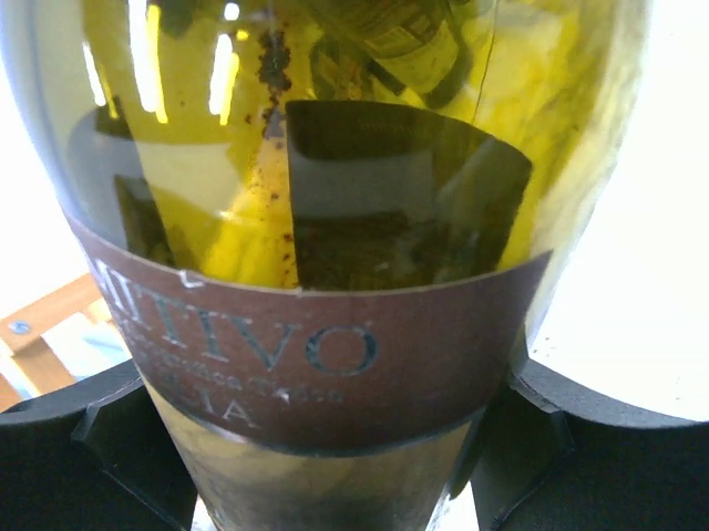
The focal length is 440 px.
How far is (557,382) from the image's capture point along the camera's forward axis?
8.8 cm

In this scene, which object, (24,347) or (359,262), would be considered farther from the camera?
(24,347)

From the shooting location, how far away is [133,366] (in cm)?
9.8

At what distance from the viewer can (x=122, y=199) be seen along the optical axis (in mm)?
49

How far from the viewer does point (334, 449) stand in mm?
62

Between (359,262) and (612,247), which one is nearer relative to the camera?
(359,262)

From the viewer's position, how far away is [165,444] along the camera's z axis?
0.097m

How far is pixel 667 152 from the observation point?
0.261 meters

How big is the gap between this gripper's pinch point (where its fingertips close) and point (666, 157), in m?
0.240

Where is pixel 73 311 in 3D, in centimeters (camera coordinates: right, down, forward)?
(-18.3, 2.6, 27.7)

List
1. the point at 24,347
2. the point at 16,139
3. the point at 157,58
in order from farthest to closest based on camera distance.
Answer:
the point at 16,139 → the point at 24,347 → the point at 157,58

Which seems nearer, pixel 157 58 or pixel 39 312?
pixel 157 58

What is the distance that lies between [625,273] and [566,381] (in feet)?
0.676

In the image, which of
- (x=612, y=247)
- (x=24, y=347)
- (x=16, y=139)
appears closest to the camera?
(x=24, y=347)

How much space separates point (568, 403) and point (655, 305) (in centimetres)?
21.5

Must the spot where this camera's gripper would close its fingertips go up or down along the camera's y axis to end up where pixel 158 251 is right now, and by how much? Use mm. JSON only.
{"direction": "up", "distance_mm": 21}

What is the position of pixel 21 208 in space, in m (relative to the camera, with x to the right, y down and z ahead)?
(-0.365, -0.068, 0.465)

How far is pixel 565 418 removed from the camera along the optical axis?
6.5cm

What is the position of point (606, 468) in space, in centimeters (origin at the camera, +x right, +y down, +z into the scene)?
(3.1, 2.4, 5.3)

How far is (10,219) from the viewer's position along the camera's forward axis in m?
0.463

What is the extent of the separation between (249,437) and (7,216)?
1.787 ft

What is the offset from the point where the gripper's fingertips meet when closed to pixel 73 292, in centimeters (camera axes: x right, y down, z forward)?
(-17.9, -0.5, 13.2)

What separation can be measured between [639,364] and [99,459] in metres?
0.264

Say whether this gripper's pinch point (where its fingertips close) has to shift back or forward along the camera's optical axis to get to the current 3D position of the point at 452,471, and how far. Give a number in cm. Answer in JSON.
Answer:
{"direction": "back", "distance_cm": 6.9}

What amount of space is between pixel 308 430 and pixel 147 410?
4.8 centimetres

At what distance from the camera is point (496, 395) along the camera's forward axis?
0.077 m
